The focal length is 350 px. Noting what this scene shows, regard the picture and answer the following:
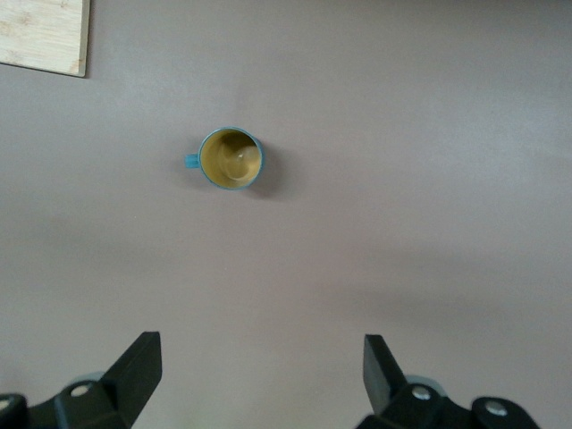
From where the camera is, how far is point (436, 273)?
0.566m

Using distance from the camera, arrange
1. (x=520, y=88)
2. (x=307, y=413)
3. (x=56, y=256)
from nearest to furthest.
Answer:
(x=520, y=88) < (x=56, y=256) < (x=307, y=413)

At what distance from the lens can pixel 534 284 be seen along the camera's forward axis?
565 mm

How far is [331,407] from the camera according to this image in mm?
616

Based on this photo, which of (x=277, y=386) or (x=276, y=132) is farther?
(x=277, y=386)

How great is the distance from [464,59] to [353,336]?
0.469m

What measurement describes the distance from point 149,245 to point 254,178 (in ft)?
0.700

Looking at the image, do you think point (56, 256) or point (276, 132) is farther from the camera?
point (56, 256)

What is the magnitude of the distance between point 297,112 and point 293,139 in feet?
0.137

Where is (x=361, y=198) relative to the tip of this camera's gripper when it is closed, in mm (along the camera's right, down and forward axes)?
(126, -87, 383)

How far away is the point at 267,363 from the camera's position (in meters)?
0.603

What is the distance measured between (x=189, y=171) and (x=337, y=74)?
0.891ft

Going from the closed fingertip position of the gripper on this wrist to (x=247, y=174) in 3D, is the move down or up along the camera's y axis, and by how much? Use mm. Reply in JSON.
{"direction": "up", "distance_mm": 124}

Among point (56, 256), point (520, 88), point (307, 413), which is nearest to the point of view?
point (520, 88)

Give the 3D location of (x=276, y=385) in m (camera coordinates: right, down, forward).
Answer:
(-0.021, 0.301, 0.611)

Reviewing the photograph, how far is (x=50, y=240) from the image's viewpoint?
574 mm

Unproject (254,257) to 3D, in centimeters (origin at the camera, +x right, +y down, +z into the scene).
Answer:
(-5.6, 6.9, 57.0)

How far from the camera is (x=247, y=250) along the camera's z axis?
0.568m

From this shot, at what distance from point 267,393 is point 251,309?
0.163m

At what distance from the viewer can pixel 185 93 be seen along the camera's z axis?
526mm

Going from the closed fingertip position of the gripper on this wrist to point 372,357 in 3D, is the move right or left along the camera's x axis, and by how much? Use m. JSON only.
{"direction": "right", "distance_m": 0.043}

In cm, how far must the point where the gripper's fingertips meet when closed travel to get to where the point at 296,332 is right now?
45.1

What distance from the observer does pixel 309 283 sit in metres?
0.575

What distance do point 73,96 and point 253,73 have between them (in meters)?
0.282

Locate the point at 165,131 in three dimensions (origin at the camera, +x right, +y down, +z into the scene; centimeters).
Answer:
(-19.1, -13.1, 53.7)

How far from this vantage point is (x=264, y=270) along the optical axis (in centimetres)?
57.3

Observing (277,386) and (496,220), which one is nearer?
(496,220)
